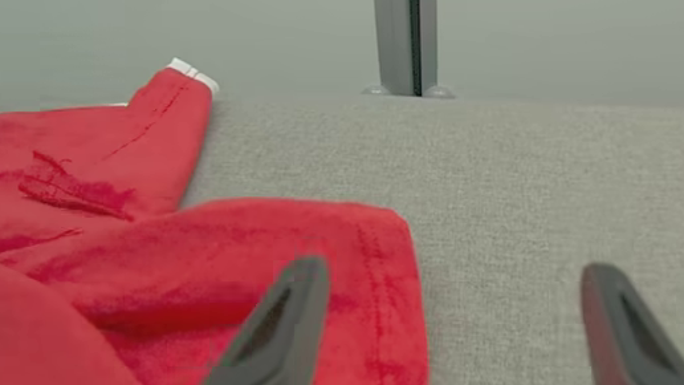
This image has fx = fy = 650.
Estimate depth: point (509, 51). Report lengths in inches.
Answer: about 27 inches
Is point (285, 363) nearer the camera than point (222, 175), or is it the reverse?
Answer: point (285, 363)
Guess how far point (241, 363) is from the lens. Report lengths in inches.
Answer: about 3 inches
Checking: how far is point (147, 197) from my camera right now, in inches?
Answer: about 12 inches
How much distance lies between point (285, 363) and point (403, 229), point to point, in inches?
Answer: about 6 inches
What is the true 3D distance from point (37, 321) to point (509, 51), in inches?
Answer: about 22 inches
